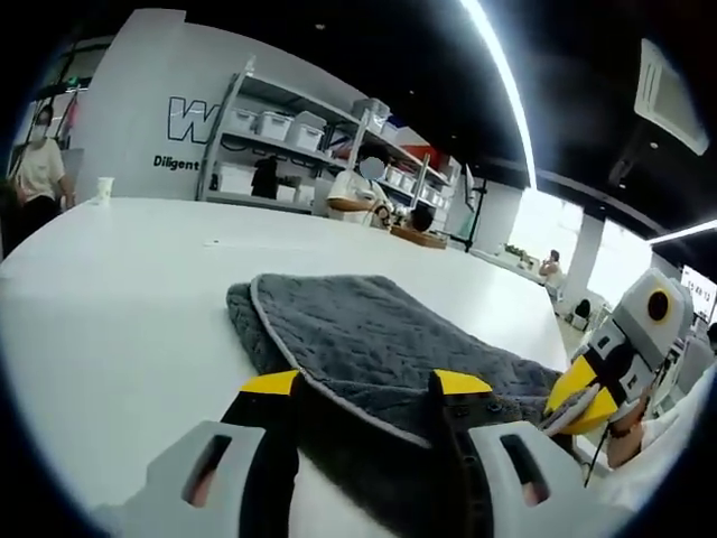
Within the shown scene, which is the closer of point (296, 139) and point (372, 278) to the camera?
point (372, 278)

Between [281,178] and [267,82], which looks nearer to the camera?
[267,82]

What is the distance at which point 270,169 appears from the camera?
2.182 m

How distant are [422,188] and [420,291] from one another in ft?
11.970

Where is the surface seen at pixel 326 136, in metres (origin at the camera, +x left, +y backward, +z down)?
(0.470, -2.762, -1.742)

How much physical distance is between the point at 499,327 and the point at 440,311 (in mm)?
123

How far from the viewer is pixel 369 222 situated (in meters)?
1.552

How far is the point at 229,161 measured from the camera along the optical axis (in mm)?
2068

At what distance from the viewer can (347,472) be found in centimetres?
8.9

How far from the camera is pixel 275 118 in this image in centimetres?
168.2

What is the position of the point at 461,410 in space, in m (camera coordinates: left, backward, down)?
(-0.034, -0.067, 0.050)

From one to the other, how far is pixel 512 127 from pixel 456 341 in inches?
154.77

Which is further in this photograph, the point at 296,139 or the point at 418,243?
the point at 296,139

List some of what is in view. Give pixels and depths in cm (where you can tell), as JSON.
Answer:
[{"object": "white table", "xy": [124, 280]}, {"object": "towel", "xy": [370, 337], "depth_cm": 20.7}]

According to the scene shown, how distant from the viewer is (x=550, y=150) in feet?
8.754

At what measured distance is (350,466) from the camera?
0.092 m

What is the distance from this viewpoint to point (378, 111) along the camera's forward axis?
2.478m

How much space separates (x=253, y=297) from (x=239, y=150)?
8.578ft
